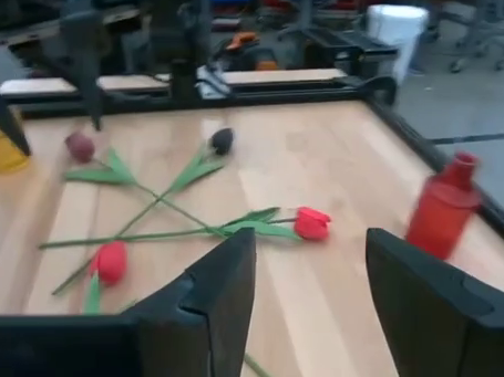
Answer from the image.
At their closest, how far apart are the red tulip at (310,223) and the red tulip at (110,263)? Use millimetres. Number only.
183
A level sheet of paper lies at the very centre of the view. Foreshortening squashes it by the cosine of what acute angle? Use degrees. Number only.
52
